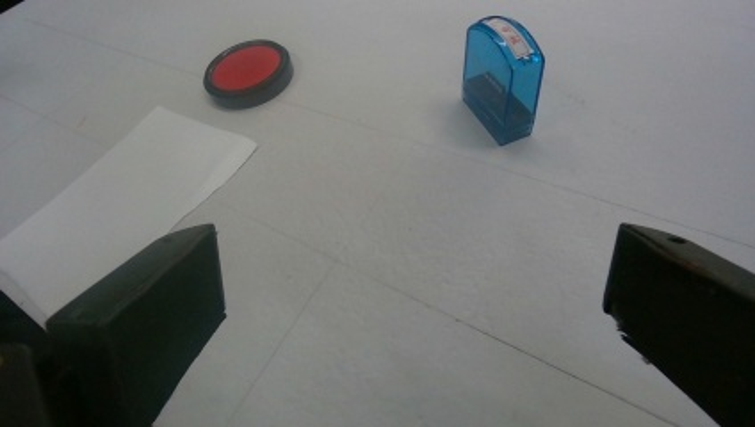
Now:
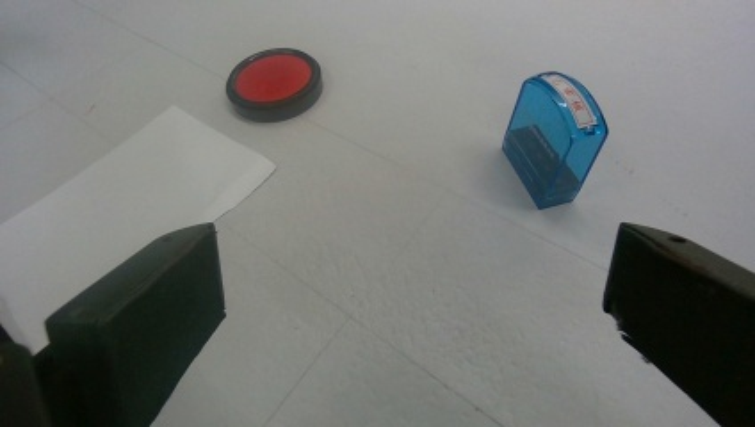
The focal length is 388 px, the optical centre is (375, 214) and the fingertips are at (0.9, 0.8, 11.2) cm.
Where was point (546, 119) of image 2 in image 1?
[490, 59]
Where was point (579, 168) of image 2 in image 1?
[527, 97]
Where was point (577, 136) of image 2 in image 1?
[517, 66]
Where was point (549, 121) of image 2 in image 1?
[493, 60]
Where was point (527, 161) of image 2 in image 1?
[483, 103]
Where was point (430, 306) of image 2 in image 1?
[407, 242]
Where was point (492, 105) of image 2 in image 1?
[449, 63]
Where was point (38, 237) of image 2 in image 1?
[47, 238]
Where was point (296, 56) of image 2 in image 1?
[265, 45]
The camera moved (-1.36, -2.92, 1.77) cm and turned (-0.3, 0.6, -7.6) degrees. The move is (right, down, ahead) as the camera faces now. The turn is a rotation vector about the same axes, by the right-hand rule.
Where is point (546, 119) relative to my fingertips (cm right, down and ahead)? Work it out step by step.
Same point in image 1: (490, 59)
Lens distortion: small
With the camera's turn undone = (490, 59) rotated by (0.3, -0.6, 7.6) degrees = (505, 73)
Disparity in y = 73 - 119 = -46 px
Pixels from centre = 73 - 214 = -141 px
Depth = (focal length × move down - pixels from centre × move ahead) / disparity = (388 × (-2.92) - (-141) × 1.77) / (-46) = (-1132.96 - (-249.57)) / (-46) = -883.39 / (-46) = 19.2 cm
Right of the camera = (x - centre x) × depth / focal length = (546 - 375) × 19.2 / 388 = 8.5 cm
Down from the camera = (y - centre y) × depth / focal length = (119 - 214) × 19.2 / 388 = -4.7 cm
Offset = (right, down, depth) - fingertips = (8.5, -4.7, 19.2) - (0.9, 0.8, 11.2) = (7.6, -5.5, 8.0) cm
Would the fingertips close on that exact spot? no
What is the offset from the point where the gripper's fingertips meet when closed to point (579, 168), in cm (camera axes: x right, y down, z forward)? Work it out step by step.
Same point in image 1: (527, 97)
Lens distortion: small
With the camera's turn undone = (527, 97) rotated by (0.3, -0.6, 7.6) degrees = (537, 116)
Disparity in y = 116 - 168 = -52 px
Pixels from centre = 116 - 214 = -98 px
Depth = (focal length × move down - pixels from centre × move ahead) / disparity = (388 × (-2.92) - (-98) × 1.77) / (-52) = (-1132.96 - (-173.46)) / (-52) = -959.5 / (-52) = 18.5 cm
Right of the camera = (x - centre x) × depth / focal length = (579 - 375) × 18.5 / 388 = 9.7 cm
Down from the camera = (y - centre y) × depth / focal length = (168 - 214) × 18.5 / 388 = -2.2 cm
Offset = (right, down, depth) - fingertips = (9.7, -2.2, 18.5) - (0.9, 0.8, 11.2) = (8.8, -3.0, 7.3) cm
Would the fingertips close on that exact spot? no
